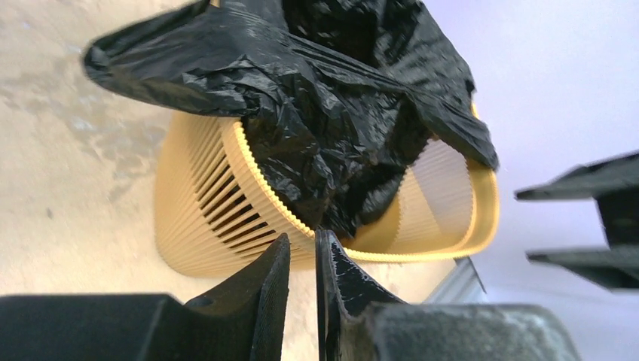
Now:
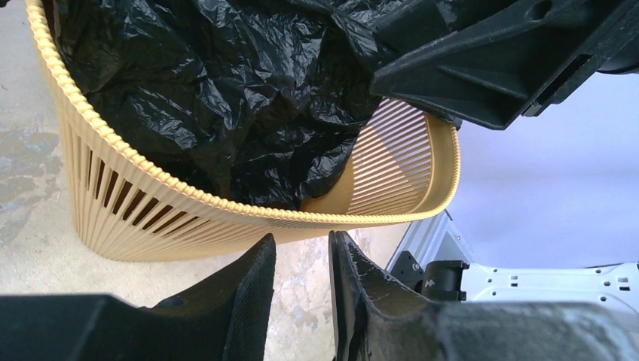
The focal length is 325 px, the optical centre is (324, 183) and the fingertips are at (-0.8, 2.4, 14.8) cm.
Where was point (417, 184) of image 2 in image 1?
[459, 222]
